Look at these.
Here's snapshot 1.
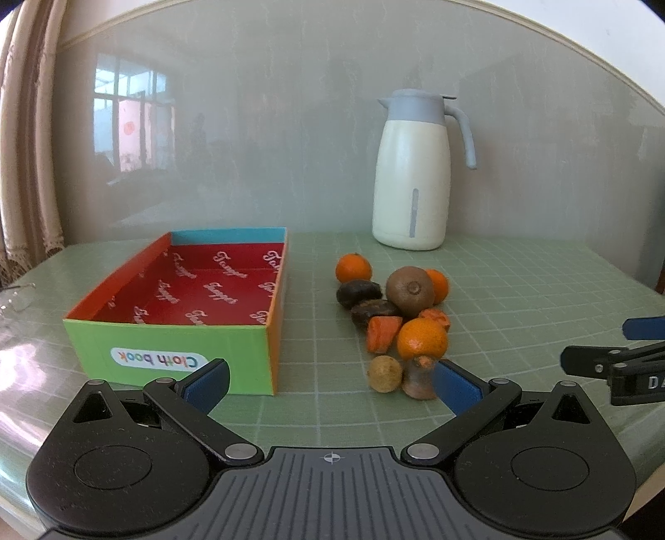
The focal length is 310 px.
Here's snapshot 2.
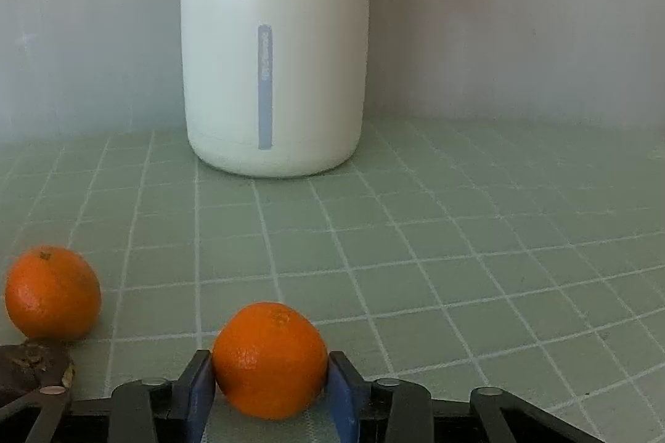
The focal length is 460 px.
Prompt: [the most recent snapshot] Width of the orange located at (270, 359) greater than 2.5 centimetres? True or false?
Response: True.

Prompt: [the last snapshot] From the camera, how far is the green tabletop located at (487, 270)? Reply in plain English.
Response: It's roughly 22.4 centimetres from the lens.

